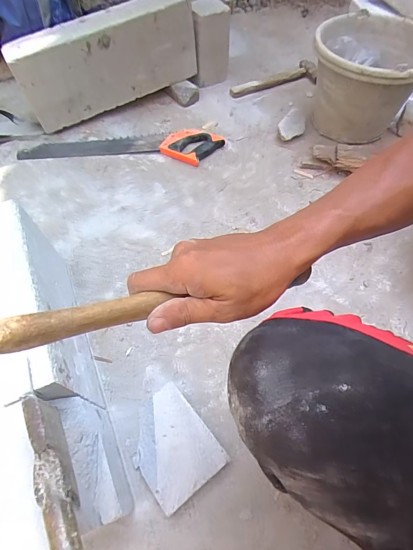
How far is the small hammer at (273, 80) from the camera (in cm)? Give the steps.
Edges: (229, 89), (316, 73)
Real size across the line of sight ~ 27.8 cm
Apparent size = sqrt((316 - 229)**2 + (89 - 73)**2) = 88 px
Focal length ~ 340 px
Depth = focal length * real size / apparent size = 340 * 27.8 / 88 = 107.4 cm
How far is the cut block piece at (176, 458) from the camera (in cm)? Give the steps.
Edges: (142, 408), (202, 486)
Real size across the line of sight ~ 15.8 cm
Apparent size = sqrt((202 - 142)**2 + (486 - 408)**2) = 98 px
Depth = focal length * real size / apparent size = 340 * 15.8 / 98 = 54.8 cm
